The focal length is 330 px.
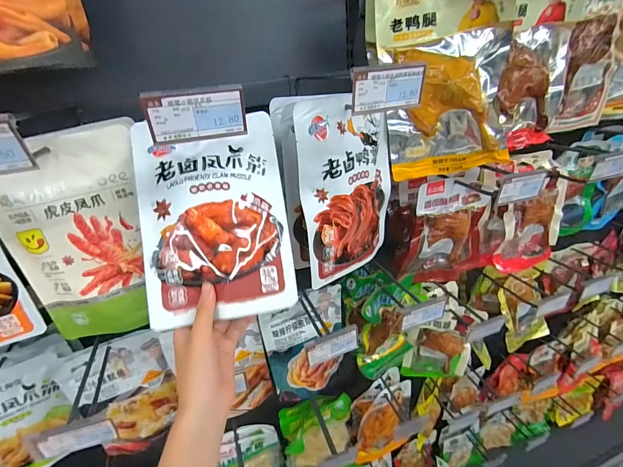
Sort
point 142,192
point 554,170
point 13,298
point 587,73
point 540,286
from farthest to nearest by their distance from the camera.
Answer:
point 540,286 → point 554,170 → point 587,73 → point 13,298 → point 142,192

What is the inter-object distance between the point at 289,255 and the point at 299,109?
6.53 inches

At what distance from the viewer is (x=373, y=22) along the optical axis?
44.7cm

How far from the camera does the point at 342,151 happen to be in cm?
42.6

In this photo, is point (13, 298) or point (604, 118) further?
point (604, 118)

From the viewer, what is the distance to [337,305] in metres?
0.645

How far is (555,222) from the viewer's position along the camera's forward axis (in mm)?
675

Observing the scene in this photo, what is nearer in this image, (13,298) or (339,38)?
(13,298)

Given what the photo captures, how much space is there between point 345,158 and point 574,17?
42.9 centimetres

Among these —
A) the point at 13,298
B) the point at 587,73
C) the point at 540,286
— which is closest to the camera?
the point at 13,298

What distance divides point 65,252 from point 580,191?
945mm

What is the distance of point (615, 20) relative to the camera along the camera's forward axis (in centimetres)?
54.2

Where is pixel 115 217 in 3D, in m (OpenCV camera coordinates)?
(-0.237, -0.019, 0.401)

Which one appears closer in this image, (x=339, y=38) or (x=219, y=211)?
(x=219, y=211)

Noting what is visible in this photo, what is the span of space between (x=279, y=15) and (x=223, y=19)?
0.335 ft

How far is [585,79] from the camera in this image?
0.569 m

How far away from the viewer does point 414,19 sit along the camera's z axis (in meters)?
0.436

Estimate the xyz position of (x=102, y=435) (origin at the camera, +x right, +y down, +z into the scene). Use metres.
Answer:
(-0.246, 0.237, 0.390)

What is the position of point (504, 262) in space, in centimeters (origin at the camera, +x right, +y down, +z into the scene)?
(42.0, 6.3, 72.3)

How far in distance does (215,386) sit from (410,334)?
0.539 metres

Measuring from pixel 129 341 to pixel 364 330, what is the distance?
0.410m

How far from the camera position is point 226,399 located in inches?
12.50

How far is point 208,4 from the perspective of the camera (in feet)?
1.872
